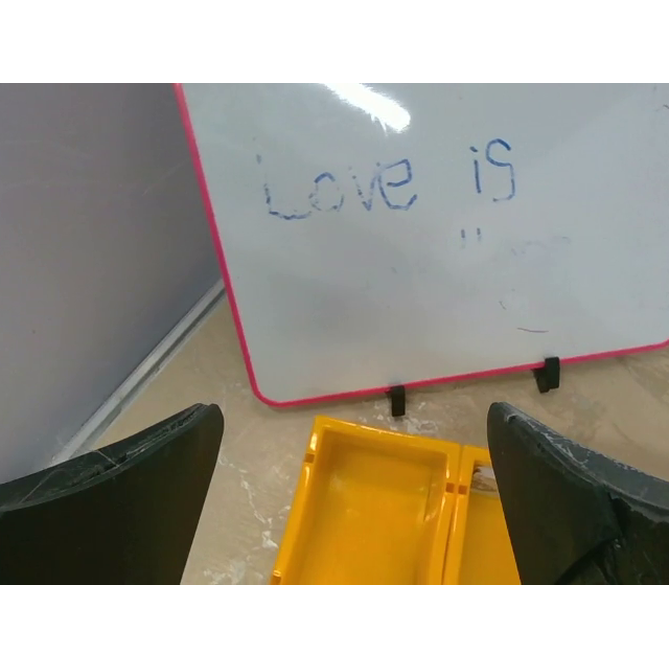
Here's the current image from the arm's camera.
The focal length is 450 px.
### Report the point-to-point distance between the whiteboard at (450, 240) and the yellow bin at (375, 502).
24.5 cm.

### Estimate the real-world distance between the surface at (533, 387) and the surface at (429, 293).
15.8 cm.

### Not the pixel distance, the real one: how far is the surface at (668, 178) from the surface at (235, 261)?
36.3 cm.

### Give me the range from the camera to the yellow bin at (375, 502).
41.1 cm.

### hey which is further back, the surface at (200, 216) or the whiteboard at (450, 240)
The surface at (200, 216).

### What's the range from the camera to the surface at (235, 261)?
38.7 cm.

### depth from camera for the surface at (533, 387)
44.0 cm.

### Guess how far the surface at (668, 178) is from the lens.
34.1 cm.

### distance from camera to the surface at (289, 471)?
43.0 cm.

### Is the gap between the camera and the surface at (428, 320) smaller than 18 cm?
No.

